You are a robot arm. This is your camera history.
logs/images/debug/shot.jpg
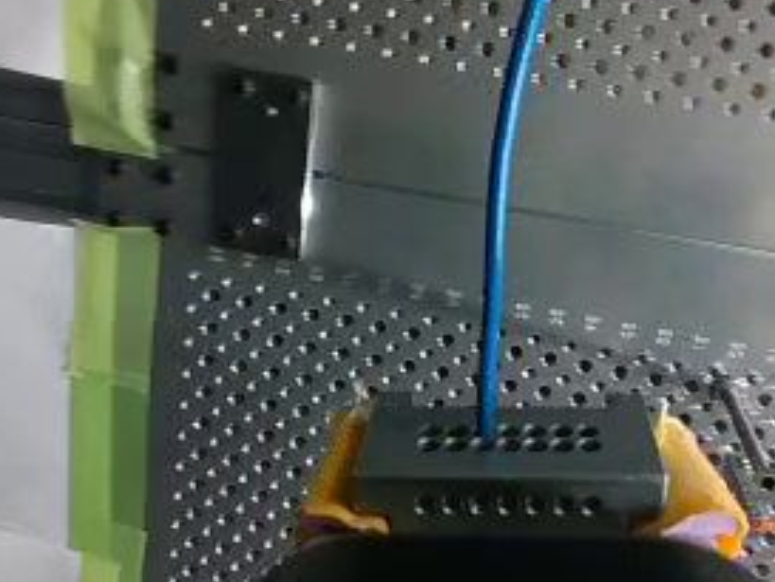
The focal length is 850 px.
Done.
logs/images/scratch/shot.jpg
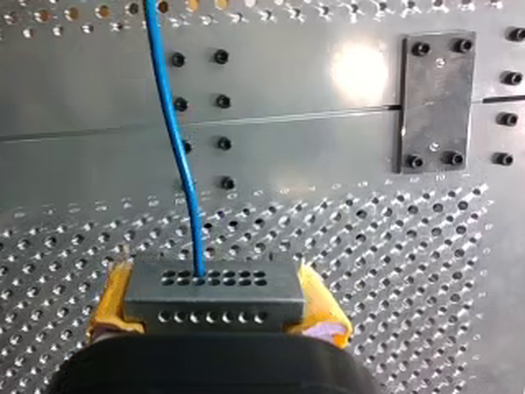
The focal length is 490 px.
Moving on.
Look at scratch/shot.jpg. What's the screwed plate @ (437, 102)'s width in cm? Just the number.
5.0
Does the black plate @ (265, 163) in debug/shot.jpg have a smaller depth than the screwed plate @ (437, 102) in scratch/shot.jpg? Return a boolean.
false
